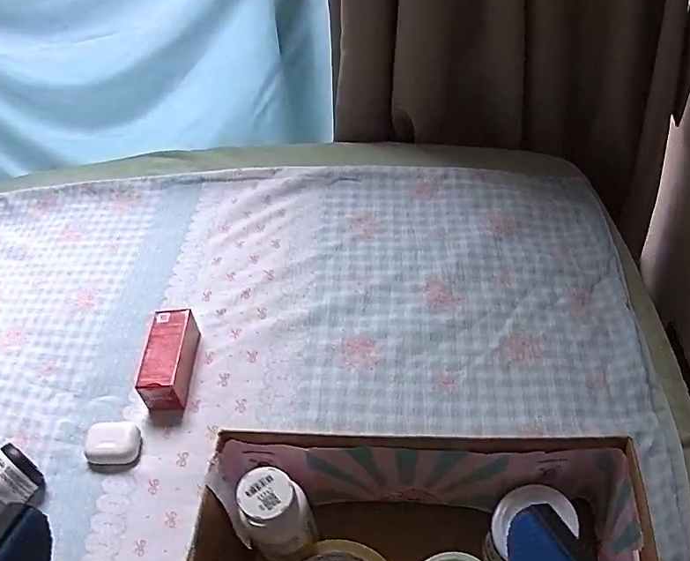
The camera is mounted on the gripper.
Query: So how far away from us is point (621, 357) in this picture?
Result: 0.524 m.
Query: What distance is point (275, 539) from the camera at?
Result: 0.336 m.
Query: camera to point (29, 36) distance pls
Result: 0.921 m.
